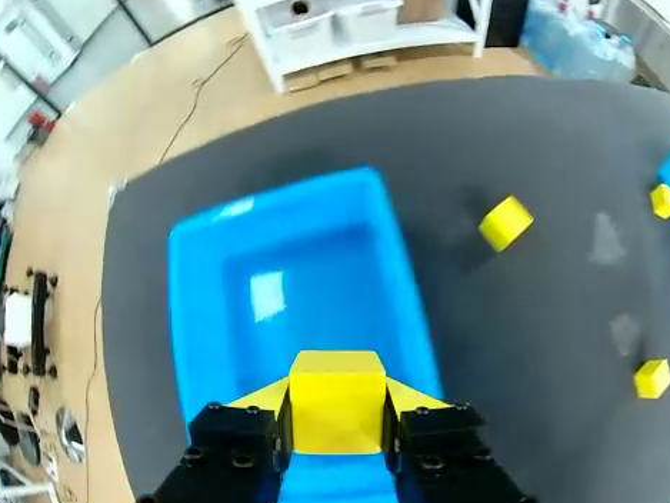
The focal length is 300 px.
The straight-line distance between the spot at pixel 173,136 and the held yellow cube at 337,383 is 170.4 cm.
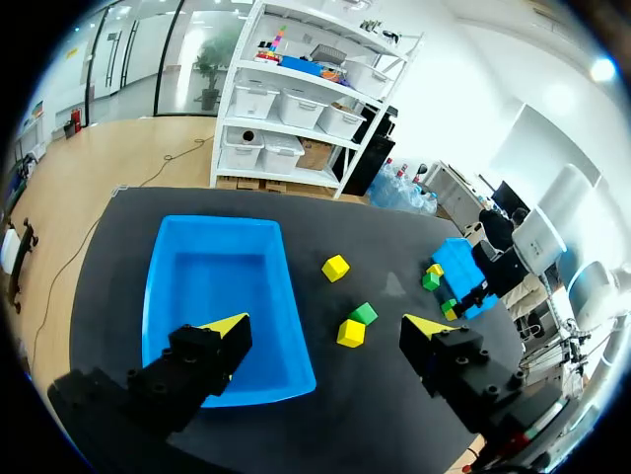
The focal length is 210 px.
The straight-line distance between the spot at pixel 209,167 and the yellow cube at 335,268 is 168.9 cm.
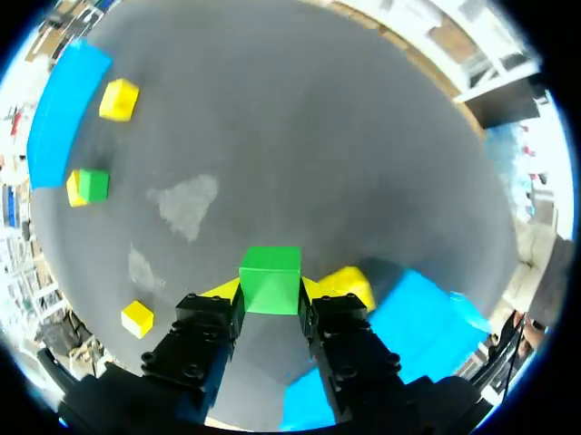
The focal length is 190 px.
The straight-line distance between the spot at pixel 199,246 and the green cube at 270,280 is 8.0 cm.
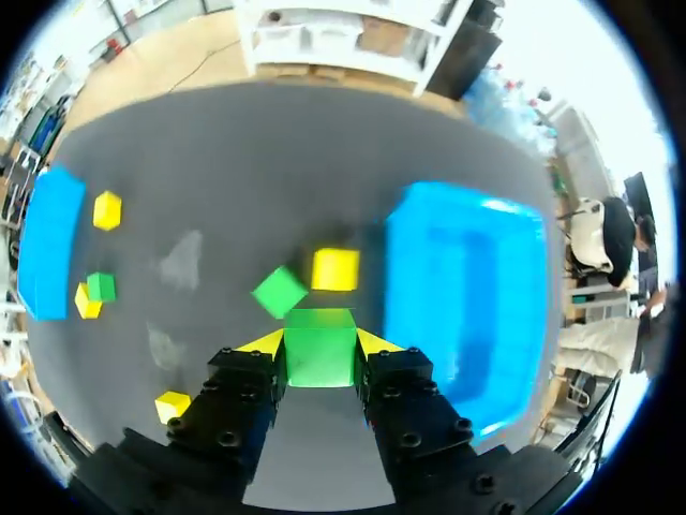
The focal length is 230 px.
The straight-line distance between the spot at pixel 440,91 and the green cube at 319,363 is 168.9 cm.
